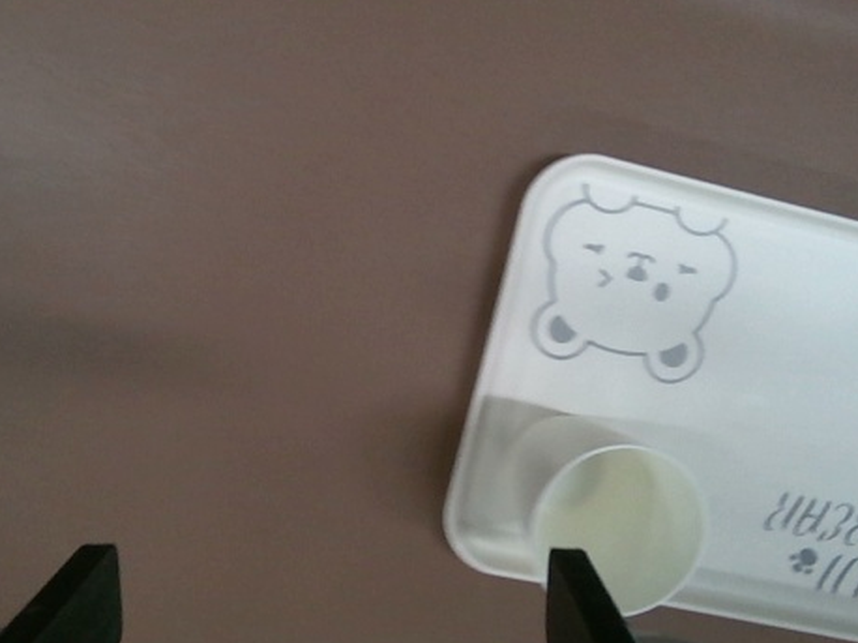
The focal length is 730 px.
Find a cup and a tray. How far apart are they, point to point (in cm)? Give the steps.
Cup: pixel (617, 525), depth ≈ 36.8 cm
Tray: pixel (821, 342), depth ≈ 38.1 cm
Offset across the image ≈ 14.6 cm
Depth offset = 38.1 - 36.8 = 1.3 cm
Total distance = √(offset across the image² + depth offset²) = √(14.6² + 1.3²) = 14.7 cm
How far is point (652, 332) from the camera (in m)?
0.374
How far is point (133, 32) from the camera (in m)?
0.341
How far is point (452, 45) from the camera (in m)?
0.352
